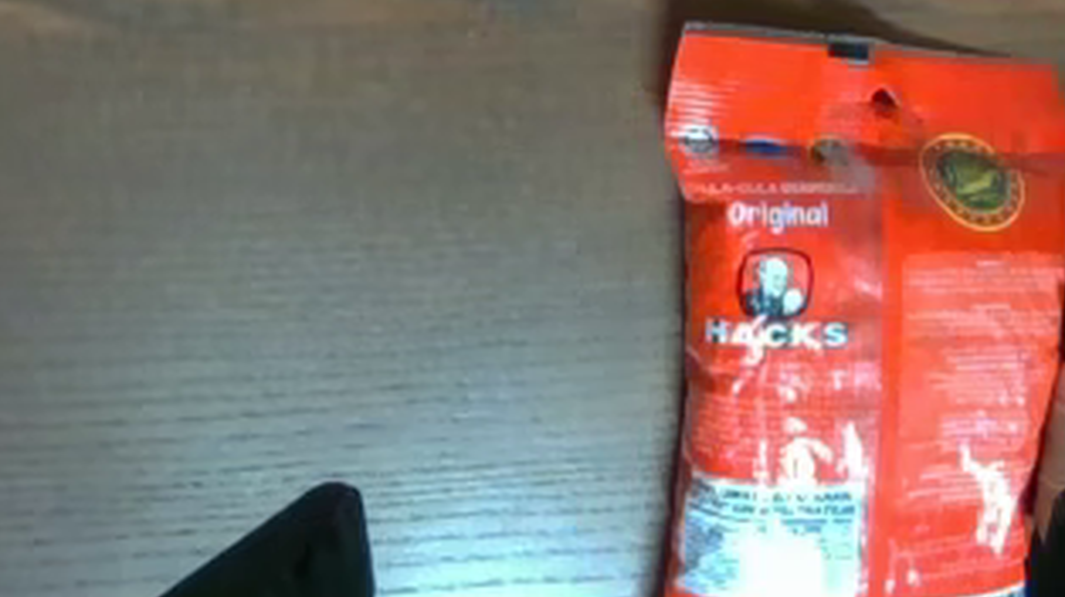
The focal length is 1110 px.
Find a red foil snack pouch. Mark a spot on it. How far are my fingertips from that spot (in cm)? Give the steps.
Where the fingertips would meet: at (684, 550), depth ~ 9.5 cm
Red foil snack pouch: at (869, 157), depth ~ 26.5 cm
Forward = object depth - fingertip depth = 26.5 - 9.5 = 17.0 cm
Right of the fingertips ~ 4.3 cm
Down from the fingertips ~ -3.4 cm
Total distance = sqrt(forward**2 + right**2 + down**2) = sqrt(17.0**2 + 4.3**2 + (-3.4)**2) = 17.9 cm
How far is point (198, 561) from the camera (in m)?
0.260
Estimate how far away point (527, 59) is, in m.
0.270
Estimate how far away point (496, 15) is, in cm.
26.8
